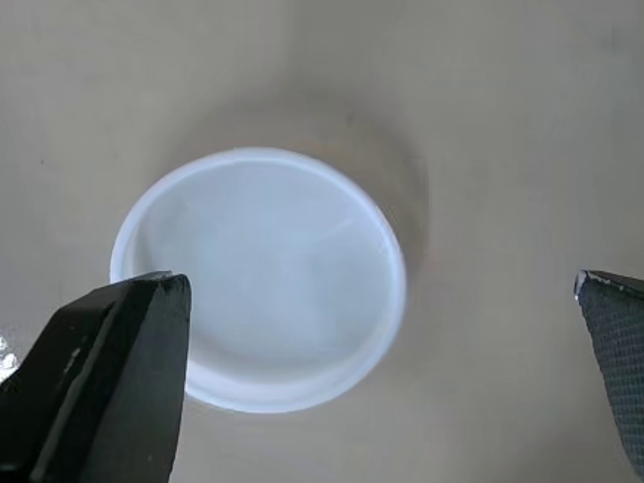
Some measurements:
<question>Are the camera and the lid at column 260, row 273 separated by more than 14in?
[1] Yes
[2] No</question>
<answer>[2]</answer>
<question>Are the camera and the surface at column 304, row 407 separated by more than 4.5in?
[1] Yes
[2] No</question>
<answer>[1]</answer>
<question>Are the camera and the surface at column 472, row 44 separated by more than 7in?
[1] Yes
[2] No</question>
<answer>[2]</answer>
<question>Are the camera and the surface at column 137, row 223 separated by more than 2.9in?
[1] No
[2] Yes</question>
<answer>[2]</answer>
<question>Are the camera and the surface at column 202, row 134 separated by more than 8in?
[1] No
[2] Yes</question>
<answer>[1]</answer>
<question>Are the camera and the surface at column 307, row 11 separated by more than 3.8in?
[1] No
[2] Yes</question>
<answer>[2]</answer>
